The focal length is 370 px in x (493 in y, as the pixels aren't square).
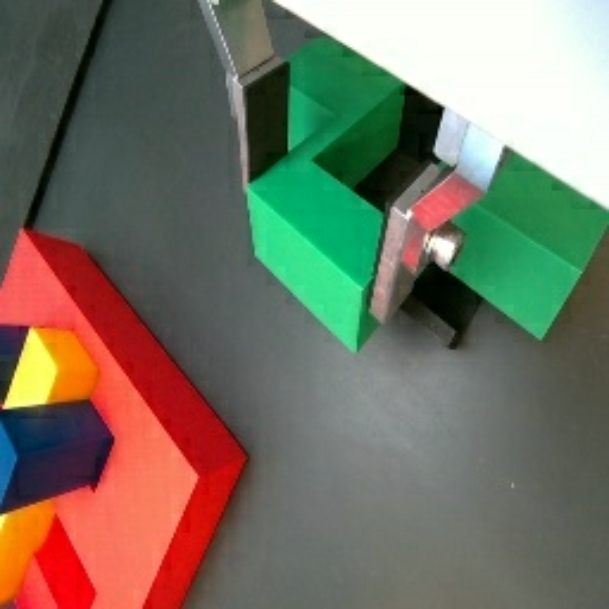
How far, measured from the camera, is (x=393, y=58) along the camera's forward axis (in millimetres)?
75

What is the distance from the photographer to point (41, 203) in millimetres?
387

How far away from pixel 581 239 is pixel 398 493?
13.1cm

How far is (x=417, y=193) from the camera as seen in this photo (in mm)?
115

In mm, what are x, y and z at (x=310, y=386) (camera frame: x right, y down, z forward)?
(8, 38, 239)

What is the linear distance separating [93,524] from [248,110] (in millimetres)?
221

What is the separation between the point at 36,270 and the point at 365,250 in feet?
0.884

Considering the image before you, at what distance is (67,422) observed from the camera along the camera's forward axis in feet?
0.743

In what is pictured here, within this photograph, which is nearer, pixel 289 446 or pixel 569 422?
pixel 569 422

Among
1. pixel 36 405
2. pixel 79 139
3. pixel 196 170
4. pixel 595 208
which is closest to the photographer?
pixel 595 208

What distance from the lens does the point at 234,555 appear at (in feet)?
0.834

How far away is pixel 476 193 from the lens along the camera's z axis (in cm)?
10.2

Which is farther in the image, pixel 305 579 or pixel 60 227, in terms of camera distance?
pixel 60 227

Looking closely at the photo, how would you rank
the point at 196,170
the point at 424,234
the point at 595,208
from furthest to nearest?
the point at 196,170
the point at 595,208
the point at 424,234

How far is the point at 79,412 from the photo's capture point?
0.778 ft

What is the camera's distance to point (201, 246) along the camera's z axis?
0.287 metres

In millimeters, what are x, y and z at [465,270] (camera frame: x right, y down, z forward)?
(79, -13, 174)

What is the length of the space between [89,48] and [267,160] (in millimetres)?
313

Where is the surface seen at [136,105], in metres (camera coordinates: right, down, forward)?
(-0.144, -0.136, 0.332)

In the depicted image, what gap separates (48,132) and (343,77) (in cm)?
31.6

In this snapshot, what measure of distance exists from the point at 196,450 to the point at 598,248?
0.228 meters

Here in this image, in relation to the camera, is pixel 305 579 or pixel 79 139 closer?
pixel 305 579

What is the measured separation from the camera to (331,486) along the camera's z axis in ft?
0.749
